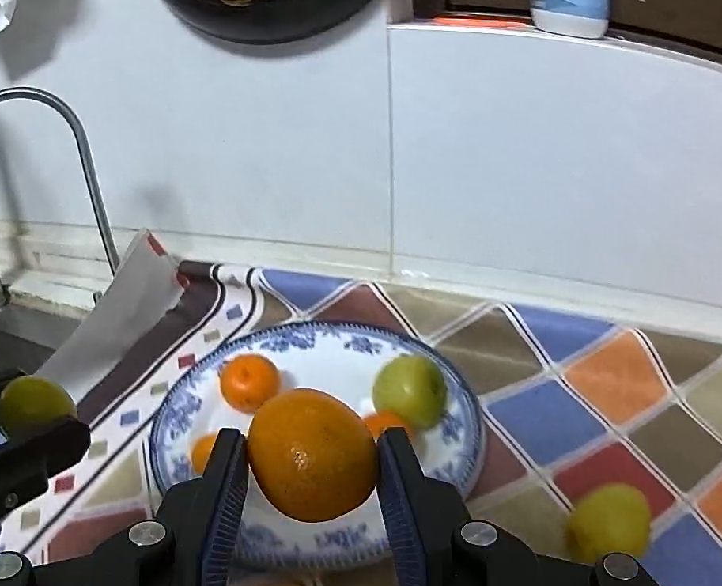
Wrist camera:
farther from camera (the point at (540,281) vs the point at (666,122)) ... point at (540,281)
the point at (103,346) range from camera (mm) ... 369
the point at (273,466) depth estimate (mm) ... 110
the point at (308,88) distance to camera (mm) ... 355
the point at (175,341) z-depth (mm) ... 405
depth to the point at (417,224) (mm) ... 390
